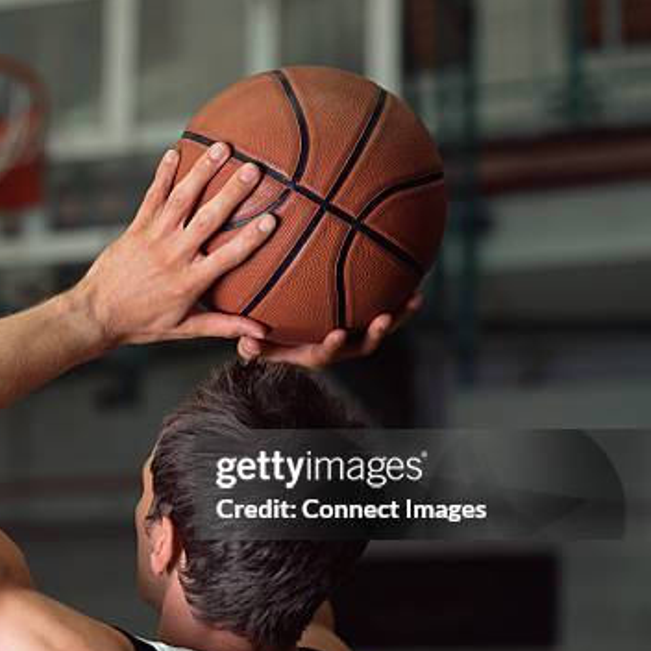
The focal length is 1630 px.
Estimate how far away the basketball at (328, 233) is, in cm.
169.8
